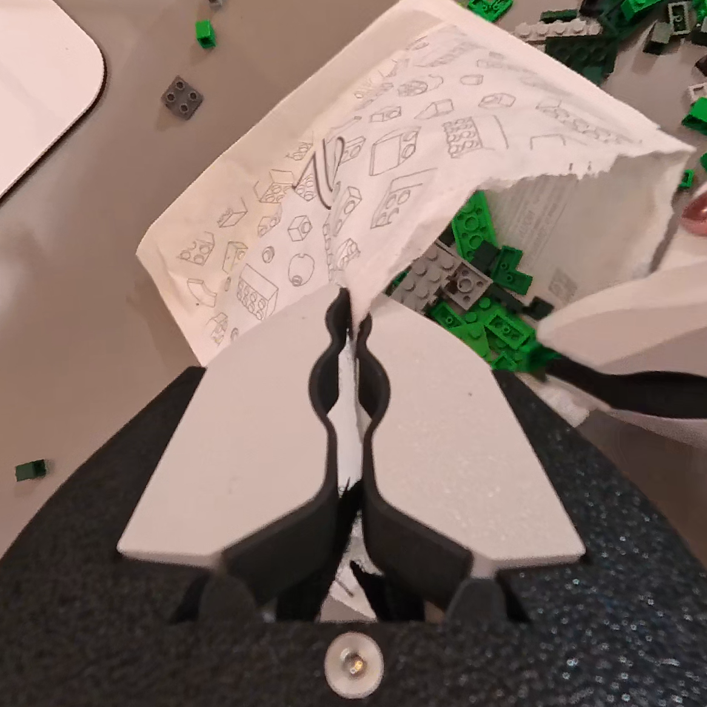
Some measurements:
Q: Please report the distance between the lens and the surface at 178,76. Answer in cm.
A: ~25.0 centimeters
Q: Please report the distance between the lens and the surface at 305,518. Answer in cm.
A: ~7.0 centimeters
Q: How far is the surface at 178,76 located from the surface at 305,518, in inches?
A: ~10.3 inches
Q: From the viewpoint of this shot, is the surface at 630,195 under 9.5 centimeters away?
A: no
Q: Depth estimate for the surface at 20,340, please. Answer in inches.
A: ~10.2 inches
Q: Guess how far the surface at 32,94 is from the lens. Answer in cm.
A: ~26.6 centimeters
